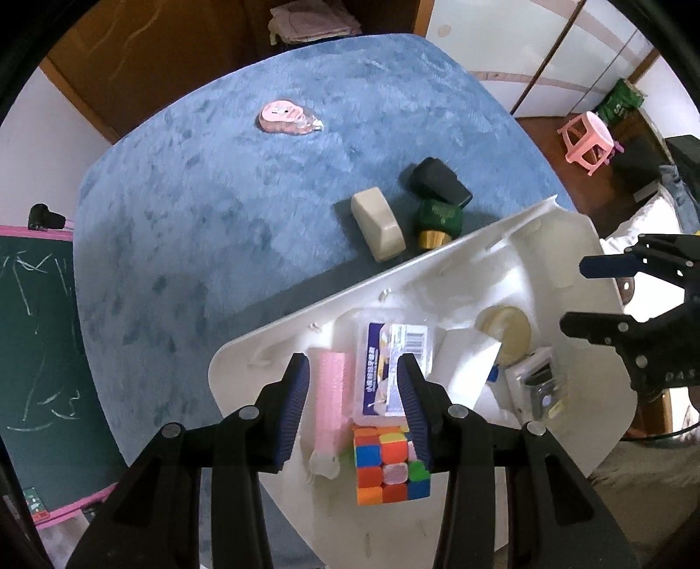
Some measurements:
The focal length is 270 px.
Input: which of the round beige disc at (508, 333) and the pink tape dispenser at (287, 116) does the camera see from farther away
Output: pink tape dispenser
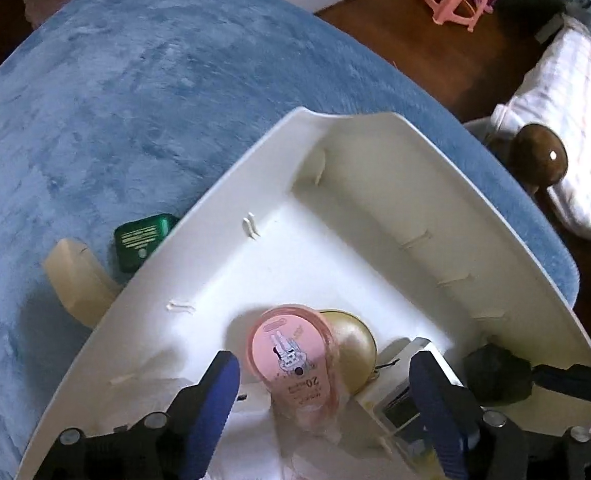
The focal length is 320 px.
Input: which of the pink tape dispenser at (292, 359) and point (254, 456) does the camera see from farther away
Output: pink tape dispenser at (292, 359)
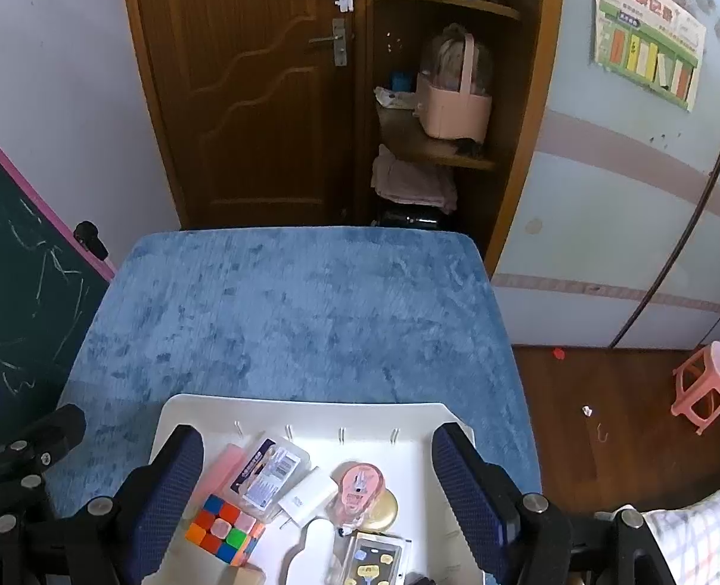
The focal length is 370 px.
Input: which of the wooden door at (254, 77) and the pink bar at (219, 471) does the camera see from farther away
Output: wooden door
